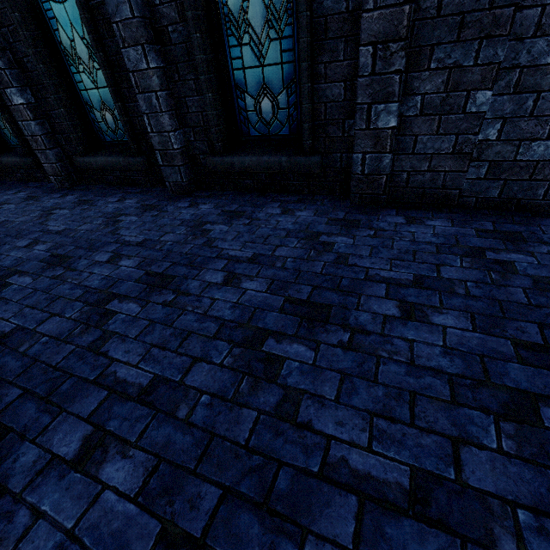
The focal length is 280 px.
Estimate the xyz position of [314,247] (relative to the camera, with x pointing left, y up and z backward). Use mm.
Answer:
(-411, 287, -2830)

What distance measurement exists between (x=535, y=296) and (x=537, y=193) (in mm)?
1562

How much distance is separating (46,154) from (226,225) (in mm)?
4440

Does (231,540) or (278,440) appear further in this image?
(278,440)

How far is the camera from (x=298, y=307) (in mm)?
2143

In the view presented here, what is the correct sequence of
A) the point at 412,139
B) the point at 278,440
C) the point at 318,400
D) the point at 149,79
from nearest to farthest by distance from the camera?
the point at 278,440, the point at 318,400, the point at 412,139, the point at 149,79

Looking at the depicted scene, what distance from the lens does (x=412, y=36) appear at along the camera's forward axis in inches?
99.3

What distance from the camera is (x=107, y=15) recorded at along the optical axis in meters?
3.60

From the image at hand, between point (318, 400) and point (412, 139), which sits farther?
point (412, 139)

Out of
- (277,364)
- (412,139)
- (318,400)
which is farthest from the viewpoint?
(412,139)

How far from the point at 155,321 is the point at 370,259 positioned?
6.35 feet

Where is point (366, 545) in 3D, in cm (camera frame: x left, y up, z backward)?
(-35, -104, -106)

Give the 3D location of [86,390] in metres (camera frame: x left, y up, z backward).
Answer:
(1.19, -0.73, -1.73)

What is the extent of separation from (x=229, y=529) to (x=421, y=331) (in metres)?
1.52

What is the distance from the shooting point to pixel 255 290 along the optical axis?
2.37 m

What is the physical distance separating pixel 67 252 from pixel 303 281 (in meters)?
2.91

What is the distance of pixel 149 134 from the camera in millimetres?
4434

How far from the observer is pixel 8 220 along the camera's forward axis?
14.5 ft

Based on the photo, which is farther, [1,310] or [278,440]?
[1,310]

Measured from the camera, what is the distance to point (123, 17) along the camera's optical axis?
3.29 meters

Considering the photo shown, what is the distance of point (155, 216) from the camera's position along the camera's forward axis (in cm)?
394

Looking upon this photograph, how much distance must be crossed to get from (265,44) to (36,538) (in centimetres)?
458

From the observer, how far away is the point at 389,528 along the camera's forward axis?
3.57 feet
